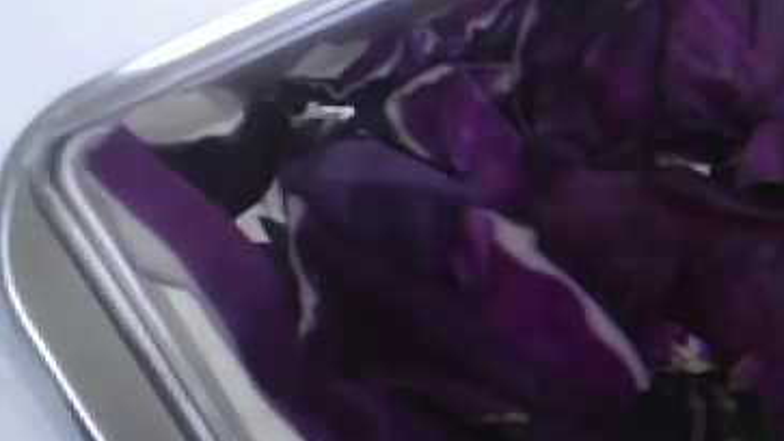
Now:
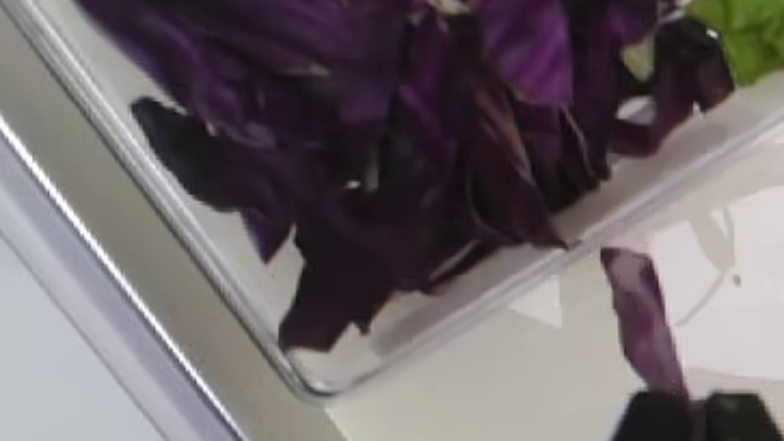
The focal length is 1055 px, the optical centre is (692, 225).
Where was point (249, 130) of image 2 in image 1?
out of view
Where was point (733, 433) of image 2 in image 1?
on the gripper
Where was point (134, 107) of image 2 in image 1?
out of view
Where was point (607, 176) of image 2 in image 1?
out of view
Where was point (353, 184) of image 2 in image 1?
out of view
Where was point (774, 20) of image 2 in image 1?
out of view
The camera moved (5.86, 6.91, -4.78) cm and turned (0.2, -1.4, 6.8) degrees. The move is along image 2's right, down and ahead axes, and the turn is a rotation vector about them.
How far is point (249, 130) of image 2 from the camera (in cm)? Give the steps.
Match in image 1: out of view, so can't triangulate
Depth: about 21.4 cm
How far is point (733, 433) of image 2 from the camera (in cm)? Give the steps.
Match in image 1: it moves with the camera, so can't triangulate
Depth: about 10.4 cm
